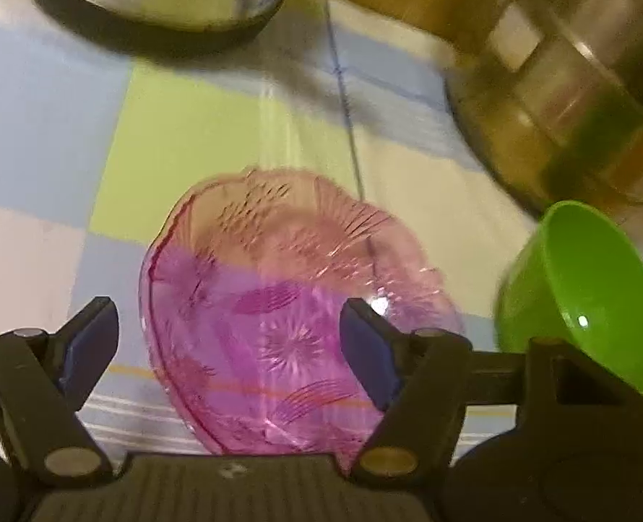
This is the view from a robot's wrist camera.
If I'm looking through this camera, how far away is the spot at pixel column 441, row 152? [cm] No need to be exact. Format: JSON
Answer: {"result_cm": 45}
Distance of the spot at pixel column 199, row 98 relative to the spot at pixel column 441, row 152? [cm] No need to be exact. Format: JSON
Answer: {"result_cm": 21}
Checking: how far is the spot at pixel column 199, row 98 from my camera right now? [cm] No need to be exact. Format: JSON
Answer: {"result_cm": 35}
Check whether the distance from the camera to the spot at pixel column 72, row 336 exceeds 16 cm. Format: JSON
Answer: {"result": false}
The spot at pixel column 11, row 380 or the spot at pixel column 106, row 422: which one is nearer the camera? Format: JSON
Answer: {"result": "spot at pixel column 11, row 380"}
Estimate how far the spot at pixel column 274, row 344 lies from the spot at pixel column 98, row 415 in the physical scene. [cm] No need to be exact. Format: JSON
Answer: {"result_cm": 10}
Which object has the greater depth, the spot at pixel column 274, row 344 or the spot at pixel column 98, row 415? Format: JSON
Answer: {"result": "spot at pixel column 274, row 344"}
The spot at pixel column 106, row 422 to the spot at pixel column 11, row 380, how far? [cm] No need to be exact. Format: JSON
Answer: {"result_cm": 16}
